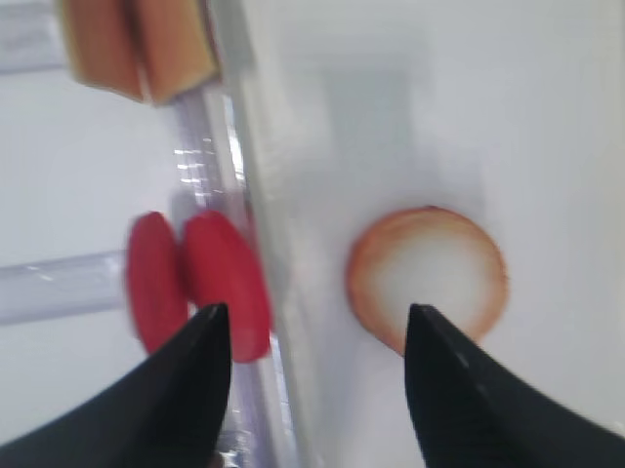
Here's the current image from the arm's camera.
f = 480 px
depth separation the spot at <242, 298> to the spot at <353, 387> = 3.7 in
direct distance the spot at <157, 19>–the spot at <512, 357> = 11.6 in
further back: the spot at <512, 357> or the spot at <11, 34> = the spot at <512, 357>
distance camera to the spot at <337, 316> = 12.0 in
